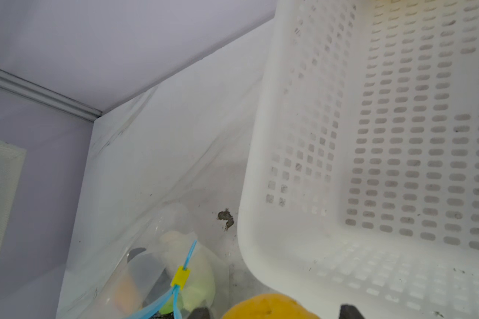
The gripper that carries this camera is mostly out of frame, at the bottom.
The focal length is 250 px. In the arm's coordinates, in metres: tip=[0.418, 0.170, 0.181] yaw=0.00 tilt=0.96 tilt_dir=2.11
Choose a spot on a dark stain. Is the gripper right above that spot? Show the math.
Dark stain: at (223, 215)
Where the gripper would land: (269, 318)
Gap right in the picture ≈ -0.189 m
Gap up in the picture ≈ 0.076 m
Picture right, in the arm's axes = (cos(yaw), sin(yaw)) = (cos(0.00), sin(0.00)) = (1.000, 0.000)
Picture up, in the arm's axes = (-sin(yaw), cos(yaw)) = (0.000, 1.000)
Move = gap right × picture right + gap up × picture up = -0.189 × (1.000, 0.000) + 0.076 × (0.000, 1.000) = (-0.189, 0.076) m
New position = tip + move = (0.418, 0.170) + (-0.189, 0.076) = (0.229, 0.246) m
Length of the move = √((-0.189)² + 0.076²) = 0.204 m
Lined up (within 0.02 m)? 0.204 ≥ 0.02, so no
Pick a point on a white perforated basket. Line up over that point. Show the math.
White perforated basket: at (435, 195)
Where the gripper would land: (269, 318)
Gap right in the picture ≈ 0.057 m
Gap up in the picture ≈ 0.068 m
Picture right, in the arm's axes = (cos(yaw), sin(yaw)) = (cos(0.00), sin(0.00)) = (1.000, 0.000)
Picture up, in the arm's axes = (-sin(yaw), cos(yaw)) = (0.000, 1.000)
Move = gap right × picture right + gap up × picture up = 0.057 × (1.000, 0.000) + 0.068 × (0.000, 1.000) = (0.057, 0.068) m
New position = tip + move = (0.418, 0.170) + (0.057, 0.068) = (0.475, 0.238) m
Length of the move = √(0.057² + 0.068²) = 0.089 m
Lined up already (within 0.02 m)? 0.089 ≥ 0.02, so no
